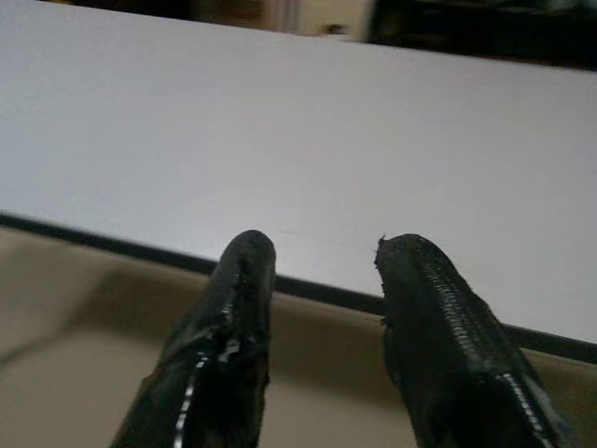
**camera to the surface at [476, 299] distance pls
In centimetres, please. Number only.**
6.8

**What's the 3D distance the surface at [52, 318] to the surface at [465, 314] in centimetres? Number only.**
105.0

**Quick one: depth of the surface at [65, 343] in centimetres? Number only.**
85.2

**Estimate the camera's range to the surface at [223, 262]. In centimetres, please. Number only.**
7.9

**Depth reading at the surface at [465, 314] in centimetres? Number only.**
6.5

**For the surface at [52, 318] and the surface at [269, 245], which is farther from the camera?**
surface at [52, 318]

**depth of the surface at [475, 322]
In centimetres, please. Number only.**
6.4

